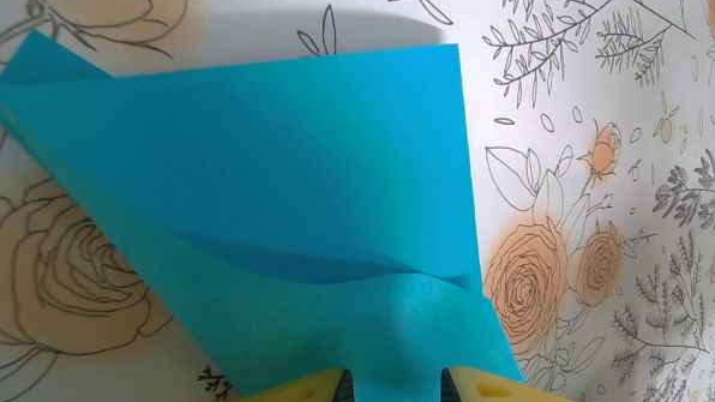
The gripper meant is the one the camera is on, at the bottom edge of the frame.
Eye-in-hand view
(1) how far is the sheet at (276,168) in front of gripper along the direction its pointing
(in centimetres)
Solution: 0.6 cm
(2) pointing line of jaws within 2 cm of the sheet at (276,168)
(A) No
(B) Yes
Solution: A
